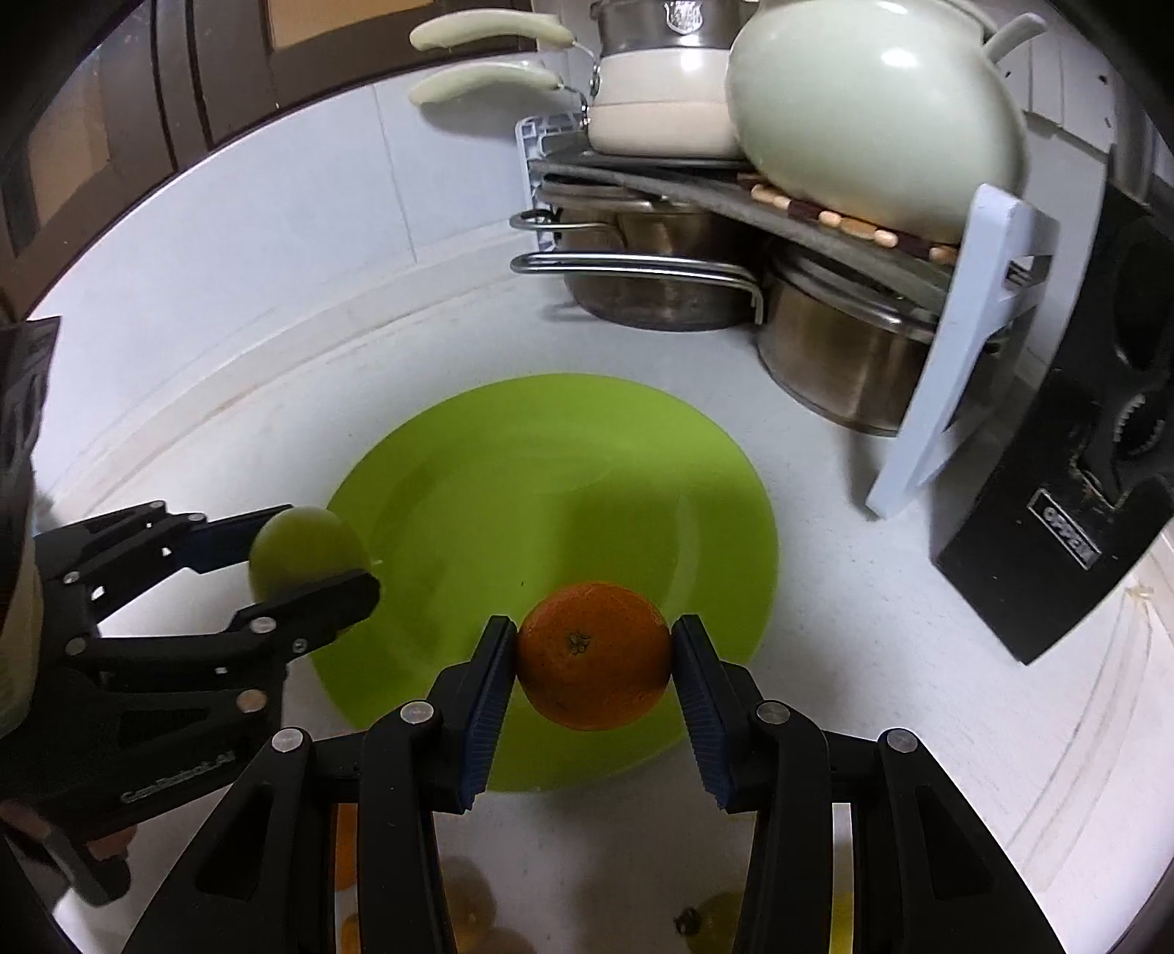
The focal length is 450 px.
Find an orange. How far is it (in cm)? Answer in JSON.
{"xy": [593, 647], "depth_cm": 10.2}
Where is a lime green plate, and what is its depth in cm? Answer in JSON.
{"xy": [523, 488], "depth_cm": 23.1}
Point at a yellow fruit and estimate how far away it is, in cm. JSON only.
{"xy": [307, 544], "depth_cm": 13.2}
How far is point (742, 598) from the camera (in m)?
0.168
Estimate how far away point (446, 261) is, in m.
0.385
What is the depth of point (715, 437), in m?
0.220
